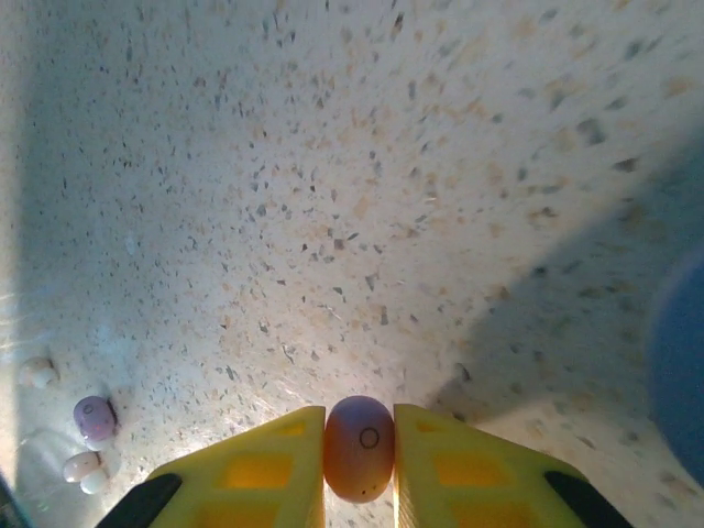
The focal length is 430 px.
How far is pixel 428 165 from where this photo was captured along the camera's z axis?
0.293 ft

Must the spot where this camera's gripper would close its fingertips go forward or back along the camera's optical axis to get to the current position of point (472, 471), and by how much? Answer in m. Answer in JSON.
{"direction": "back", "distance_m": 0.021}

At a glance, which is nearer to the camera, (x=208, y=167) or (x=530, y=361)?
(x=530, y=361)

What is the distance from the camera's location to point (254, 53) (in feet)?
0.375

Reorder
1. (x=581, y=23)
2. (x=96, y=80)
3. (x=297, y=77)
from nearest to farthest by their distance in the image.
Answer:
(x=581, y=23) < (x=297, y=77) < (x=96, y=80)

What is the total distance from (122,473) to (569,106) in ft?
0.822

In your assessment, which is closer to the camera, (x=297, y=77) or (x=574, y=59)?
(x=574, y=59)

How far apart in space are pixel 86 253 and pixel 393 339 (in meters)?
0.171

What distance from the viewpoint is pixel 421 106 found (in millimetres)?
88

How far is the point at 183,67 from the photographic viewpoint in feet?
0.440

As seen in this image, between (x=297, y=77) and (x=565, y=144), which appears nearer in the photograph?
(x=565, y=144)

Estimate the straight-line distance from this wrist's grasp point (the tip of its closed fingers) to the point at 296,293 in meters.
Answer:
0.042

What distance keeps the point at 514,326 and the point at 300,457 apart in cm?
4.6

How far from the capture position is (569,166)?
73 millimetres

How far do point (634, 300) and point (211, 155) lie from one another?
116 millimetres

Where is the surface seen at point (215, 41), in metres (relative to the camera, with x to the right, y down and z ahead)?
(-0.040, -0.066, 0.123)

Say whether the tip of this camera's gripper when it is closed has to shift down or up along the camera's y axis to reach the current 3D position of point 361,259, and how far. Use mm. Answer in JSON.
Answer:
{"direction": "up", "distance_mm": 37}

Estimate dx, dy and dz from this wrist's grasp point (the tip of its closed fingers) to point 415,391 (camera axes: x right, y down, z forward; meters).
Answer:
(0.013, -0.006, 0.007)

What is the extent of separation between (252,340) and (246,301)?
0.012 meters

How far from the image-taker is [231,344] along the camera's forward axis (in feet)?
0.464

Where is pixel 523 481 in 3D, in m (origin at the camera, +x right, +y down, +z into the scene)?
(0.024, 0.030, 0.061)

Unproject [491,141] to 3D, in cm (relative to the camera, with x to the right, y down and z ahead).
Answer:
(2.6, -2.4, 8.1)

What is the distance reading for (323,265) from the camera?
11.1cm

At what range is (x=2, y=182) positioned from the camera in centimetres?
26.2

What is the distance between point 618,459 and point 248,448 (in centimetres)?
6.5

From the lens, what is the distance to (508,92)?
7.7 cm

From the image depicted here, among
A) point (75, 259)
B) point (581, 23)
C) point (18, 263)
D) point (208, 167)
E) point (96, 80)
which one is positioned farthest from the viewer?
point (18, 263)
